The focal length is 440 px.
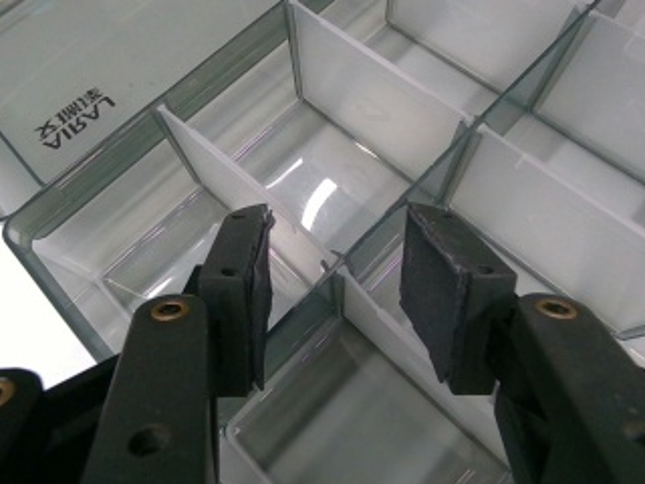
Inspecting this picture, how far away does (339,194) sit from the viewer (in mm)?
145

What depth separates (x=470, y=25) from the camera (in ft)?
0.473

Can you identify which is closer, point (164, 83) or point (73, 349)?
point (73, 349)

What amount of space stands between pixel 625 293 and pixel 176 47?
17.4 centimetres

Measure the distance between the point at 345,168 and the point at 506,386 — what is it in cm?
9.5

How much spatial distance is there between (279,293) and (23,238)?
69 millimetres

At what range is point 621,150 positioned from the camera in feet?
0.455

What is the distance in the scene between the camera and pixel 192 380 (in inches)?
2.06

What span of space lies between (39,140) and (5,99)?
0.028 metres

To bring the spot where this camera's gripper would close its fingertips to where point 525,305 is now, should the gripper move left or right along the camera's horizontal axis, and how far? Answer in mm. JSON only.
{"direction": "right", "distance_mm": 24}

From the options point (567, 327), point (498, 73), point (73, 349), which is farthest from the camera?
point (498, 73)

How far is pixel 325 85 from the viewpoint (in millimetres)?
139

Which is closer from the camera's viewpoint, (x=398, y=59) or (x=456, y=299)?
(x=456, y=299)

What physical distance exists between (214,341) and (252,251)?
0.017m

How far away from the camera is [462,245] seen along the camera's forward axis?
0.255ft

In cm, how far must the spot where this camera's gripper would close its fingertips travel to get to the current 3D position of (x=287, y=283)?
2.8

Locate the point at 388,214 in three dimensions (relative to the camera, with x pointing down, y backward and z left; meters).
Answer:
(-0.006, -0.093, -0.014)

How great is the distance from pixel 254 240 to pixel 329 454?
0.227 feet

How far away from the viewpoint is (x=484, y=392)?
0.077 m

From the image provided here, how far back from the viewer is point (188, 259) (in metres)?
0.138

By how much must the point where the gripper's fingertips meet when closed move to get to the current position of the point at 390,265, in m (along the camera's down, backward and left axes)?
(0.001, -0.021, -0.014)

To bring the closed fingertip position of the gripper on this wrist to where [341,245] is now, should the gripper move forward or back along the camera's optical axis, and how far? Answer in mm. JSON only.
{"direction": "forward", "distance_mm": 25}

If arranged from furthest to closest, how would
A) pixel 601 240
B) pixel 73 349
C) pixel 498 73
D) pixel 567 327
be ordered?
pixel 498 73, pixel 73 349, pixel 601 240, pixel 567 327

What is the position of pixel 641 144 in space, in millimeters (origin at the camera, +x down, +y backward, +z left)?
(-29, -132, -95)

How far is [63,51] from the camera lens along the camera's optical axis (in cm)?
17.6

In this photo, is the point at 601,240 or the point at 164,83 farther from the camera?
the point at 164,83

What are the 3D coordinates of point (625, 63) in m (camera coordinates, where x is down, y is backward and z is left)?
(-0.047, -0.118, -0.081)
